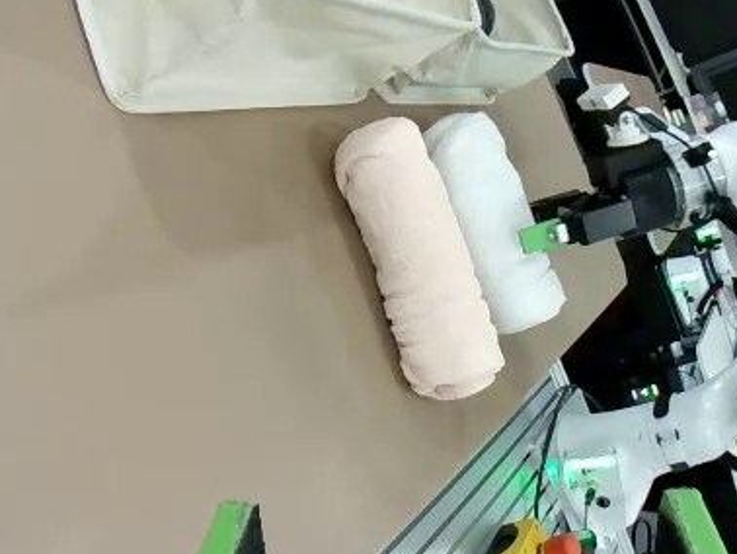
please estimate depth for pixel column 291, row 502
Use mm. No need to be exact. 405 mm
please estimate depth for pixel column 642, row 455
Use mm. No need to be exact. 944 mm
please estimate depth for pixel column 365, row 96
Use mm. No need to be exact. 628 mm
please estimate depth for pixel column 654, row 254
Use mm. No need to be exact. 1912 mm
please estimate depth for pixel column 197, row 515
Use mm. No need to be exact. 352 mm
please estimate depth for pixel column 681, row 88
Use mm. No need to be exact. 3992 mm
